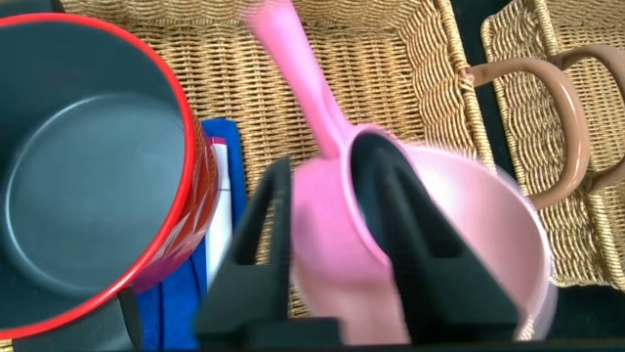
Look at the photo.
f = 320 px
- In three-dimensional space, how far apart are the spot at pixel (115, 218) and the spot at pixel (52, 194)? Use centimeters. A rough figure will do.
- Around 4cm
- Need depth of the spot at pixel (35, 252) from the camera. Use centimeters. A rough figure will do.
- Around 18cm
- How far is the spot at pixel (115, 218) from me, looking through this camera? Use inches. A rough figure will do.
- Around 8in
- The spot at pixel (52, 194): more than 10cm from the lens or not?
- Yes
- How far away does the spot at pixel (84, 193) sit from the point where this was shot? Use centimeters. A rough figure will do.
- Around 19cm
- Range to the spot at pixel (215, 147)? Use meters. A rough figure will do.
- Around 0.21m
